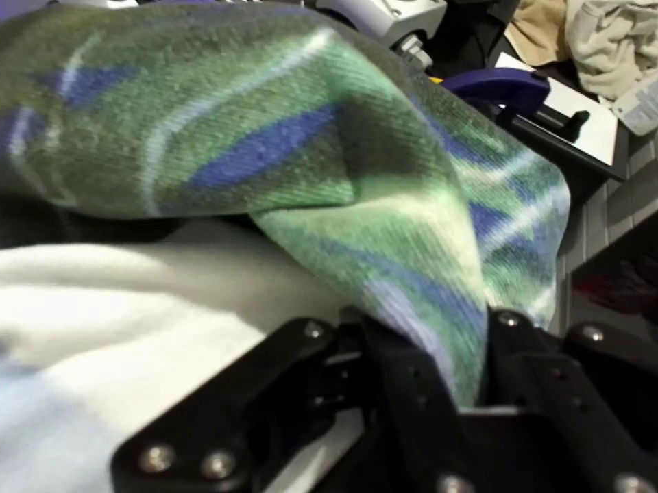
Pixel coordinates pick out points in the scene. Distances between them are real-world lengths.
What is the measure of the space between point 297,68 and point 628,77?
1311 mm

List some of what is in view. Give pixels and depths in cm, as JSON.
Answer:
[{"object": "pump bottle", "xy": [655, 99], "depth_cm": 110.5}]

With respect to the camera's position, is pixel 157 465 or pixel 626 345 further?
pixel 626 345

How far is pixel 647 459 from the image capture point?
7.4 cm

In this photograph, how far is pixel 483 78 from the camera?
333 millimetres

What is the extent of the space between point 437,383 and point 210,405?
0.043 metres

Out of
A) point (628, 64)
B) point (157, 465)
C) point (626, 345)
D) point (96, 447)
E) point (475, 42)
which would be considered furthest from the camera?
point (628, 64)

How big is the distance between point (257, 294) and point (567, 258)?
1.389 metres

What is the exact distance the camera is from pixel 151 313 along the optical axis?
15.0 cm

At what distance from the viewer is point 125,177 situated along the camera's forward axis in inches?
6.02

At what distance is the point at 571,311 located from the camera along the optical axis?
4.657 feet

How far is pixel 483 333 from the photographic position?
0.124m

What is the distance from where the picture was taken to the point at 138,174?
5.97 inches

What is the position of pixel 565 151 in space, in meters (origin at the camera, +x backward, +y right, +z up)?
(-1.041, 0.491, 0.197)

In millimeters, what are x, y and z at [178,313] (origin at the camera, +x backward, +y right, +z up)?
(-153, -46, -20)

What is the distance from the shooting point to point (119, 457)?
8.1cm

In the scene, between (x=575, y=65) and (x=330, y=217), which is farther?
(x=575, y=65)

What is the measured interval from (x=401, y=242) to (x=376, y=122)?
3.6cm
